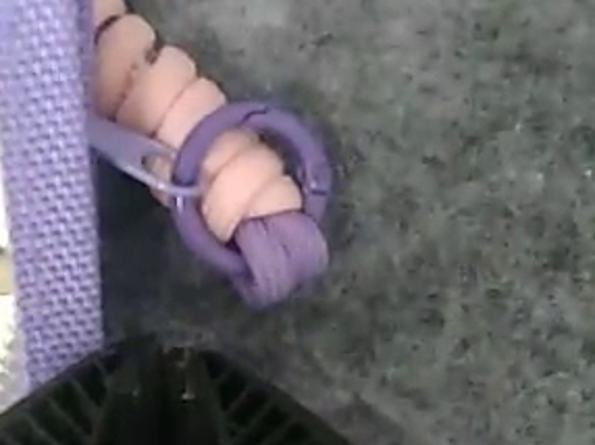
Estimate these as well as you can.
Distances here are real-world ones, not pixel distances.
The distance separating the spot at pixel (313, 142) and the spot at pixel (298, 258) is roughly 0.017 m.
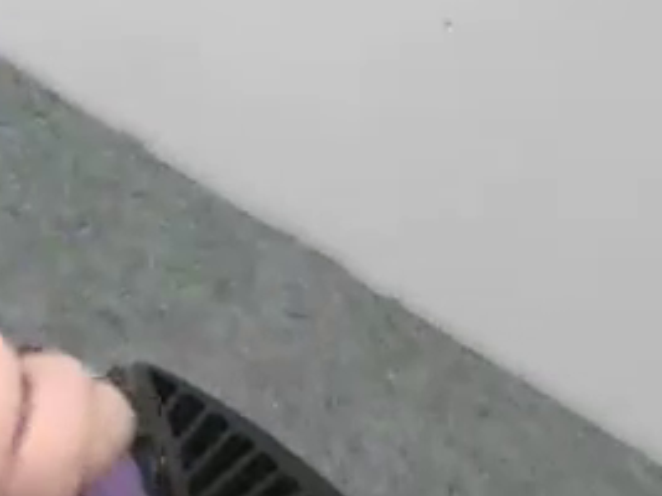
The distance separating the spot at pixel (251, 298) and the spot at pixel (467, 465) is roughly 0.114 m.
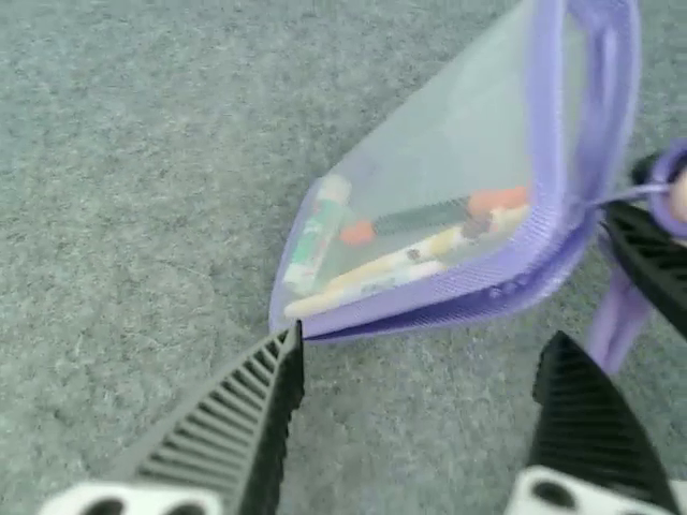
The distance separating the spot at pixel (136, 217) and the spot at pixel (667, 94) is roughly 0.451 m.
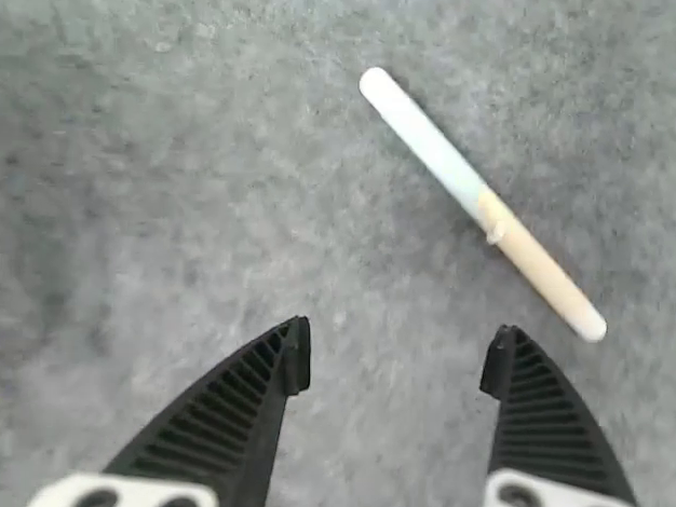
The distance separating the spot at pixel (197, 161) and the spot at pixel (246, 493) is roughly 0.132 m.
